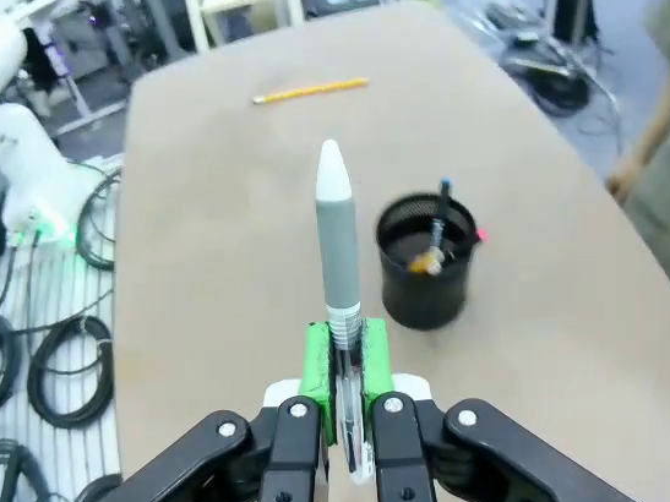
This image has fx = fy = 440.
distance from camera to the point at x=408, y=140, in metres? -> Depth: 0.546 meters.
How far would I have to move to get from the point at x=592, y=87 to the point at x=110, y=367 in a straight line, in metres? -> Around 2.371 meters.
Camera distance of the point at x=34, y=94, in metres? -> About 2.234 meters.
What's the camera's distance to the point at x=494, y=197, in metres? -> Roughly 0.476 meters.
Which has more distance from the camera: the point at x=592, y=87 or the point at x=507, y=470? -> That would be the point at x=592, y=87.
In the actual world, the point at x=507, y=470 is how far from the point at x=594, y=143, in metres? -> I get 2.034 meters.
Work out whether the point at x=594, y=143 or the point at x=110, y=367 is the more distant one. -> The point at x=594, y=143 is further away.
